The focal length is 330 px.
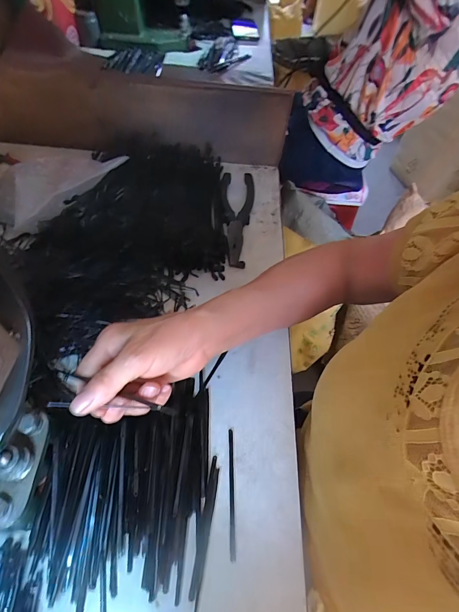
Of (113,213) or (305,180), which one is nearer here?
(113,213)

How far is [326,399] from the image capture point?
0.274 metres

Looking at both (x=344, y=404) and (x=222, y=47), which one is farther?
(x=222, y=47)

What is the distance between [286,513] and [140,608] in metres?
0.129

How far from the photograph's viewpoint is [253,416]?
320 mm

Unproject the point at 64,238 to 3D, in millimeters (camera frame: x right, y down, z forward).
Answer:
(-192, -79, 381)

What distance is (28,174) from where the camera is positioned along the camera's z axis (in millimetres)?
401

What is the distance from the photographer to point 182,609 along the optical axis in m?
0.240

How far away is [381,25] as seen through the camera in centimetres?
66.6

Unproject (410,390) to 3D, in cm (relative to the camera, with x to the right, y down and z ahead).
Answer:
(11.4, 5.3, 20.6)

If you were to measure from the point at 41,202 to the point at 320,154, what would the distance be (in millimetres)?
686

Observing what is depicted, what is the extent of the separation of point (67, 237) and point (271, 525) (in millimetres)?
360

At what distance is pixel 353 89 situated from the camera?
738 mm

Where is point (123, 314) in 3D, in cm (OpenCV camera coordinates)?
(-12.0, 0.9, 37.4)

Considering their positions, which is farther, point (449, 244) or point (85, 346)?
point (85, 346)

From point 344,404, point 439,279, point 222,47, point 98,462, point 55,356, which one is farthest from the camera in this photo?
point 222,47

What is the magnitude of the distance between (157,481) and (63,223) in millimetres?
297

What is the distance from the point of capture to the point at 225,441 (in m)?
0.308

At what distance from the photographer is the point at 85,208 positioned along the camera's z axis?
1.236 ft

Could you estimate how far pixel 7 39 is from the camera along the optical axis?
718 mm

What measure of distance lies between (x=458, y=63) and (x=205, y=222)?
615 millimetres

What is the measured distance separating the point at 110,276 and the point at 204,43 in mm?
771

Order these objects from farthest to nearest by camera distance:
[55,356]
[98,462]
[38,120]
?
1. [38,120]
2. [55,356]
3. [98,462]
